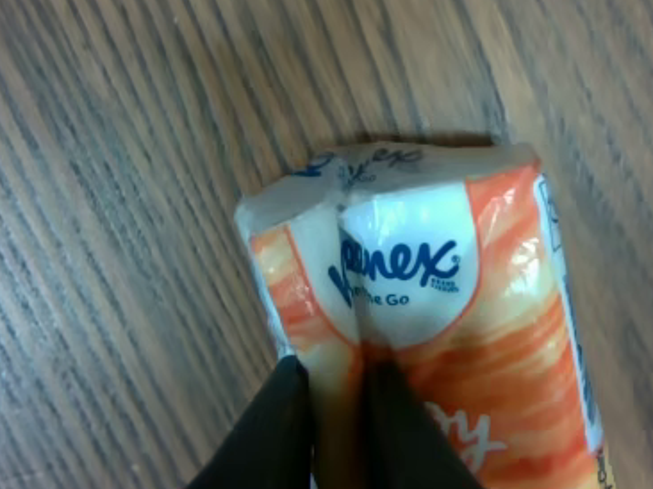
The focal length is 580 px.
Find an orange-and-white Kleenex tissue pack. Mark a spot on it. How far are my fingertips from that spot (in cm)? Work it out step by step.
Where the fingertips would meet: at (341, 390), depth ≈ 9.5 cm
Orange-and-white Kleenex tissue pack: at (405, 243), depth ≈ 8.8 cm
Forward = object depth − fingertip depth = 8.8 − 9.5 = -0.7 cm
Right of the fingertips ≈ 1.0 cm
Down from the fingertips ≈ -2.5 cm
Straight-line distance = √(forward² + right² + down²) = √((-0.7)² + 1.0² + (-2.5)²) = 2.8 cm
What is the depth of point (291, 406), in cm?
7.5
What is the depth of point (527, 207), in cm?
8.9
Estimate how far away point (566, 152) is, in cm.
11.0
